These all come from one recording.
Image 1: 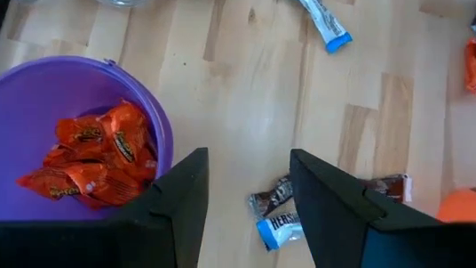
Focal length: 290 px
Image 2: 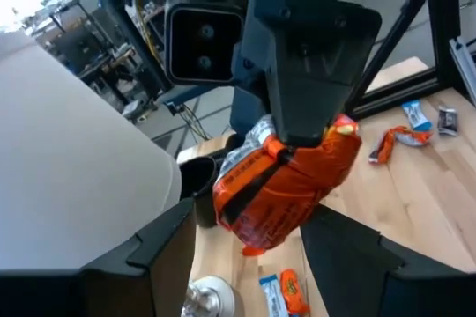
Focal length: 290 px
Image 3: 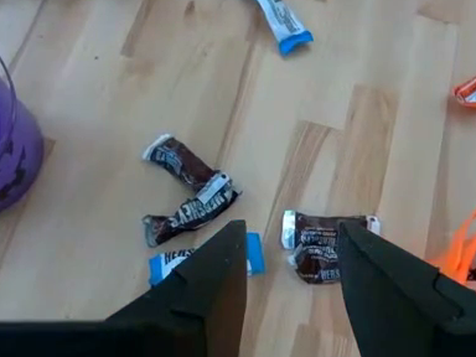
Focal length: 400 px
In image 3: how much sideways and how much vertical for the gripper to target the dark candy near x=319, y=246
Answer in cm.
3.7 to the right / 10.9 down
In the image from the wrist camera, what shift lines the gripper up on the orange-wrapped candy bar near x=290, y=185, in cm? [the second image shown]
1.1 to the right / 1.7 up
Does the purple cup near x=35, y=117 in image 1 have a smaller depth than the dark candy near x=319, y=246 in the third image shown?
yes
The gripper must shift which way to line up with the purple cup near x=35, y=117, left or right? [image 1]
left
